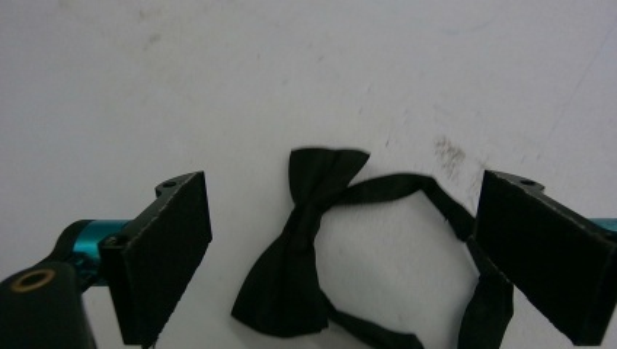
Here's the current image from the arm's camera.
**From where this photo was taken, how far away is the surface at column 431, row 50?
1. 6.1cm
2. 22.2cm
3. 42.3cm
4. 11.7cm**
2

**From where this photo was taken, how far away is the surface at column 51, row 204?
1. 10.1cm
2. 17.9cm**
2

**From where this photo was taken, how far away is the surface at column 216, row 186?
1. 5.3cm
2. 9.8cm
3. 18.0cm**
3

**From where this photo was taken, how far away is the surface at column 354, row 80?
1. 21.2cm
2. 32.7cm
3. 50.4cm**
1

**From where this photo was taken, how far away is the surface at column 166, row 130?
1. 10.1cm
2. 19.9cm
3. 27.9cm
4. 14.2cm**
2

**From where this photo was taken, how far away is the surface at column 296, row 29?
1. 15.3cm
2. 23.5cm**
2

